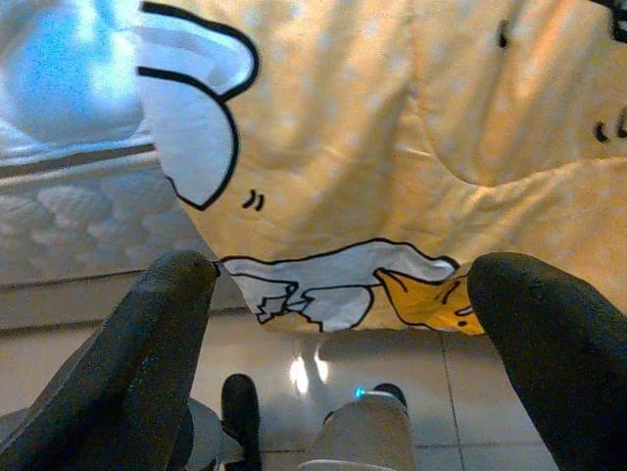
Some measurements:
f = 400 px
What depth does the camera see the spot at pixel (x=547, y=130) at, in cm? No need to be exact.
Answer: 26 cm
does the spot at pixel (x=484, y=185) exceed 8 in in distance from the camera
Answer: Yep
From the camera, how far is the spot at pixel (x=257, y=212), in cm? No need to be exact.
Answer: 32 cm
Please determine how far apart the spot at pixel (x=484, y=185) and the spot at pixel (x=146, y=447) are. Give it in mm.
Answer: 284 mm
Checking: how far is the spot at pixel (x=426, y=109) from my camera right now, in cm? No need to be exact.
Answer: 25 cm
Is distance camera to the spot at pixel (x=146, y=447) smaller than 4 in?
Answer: Yep
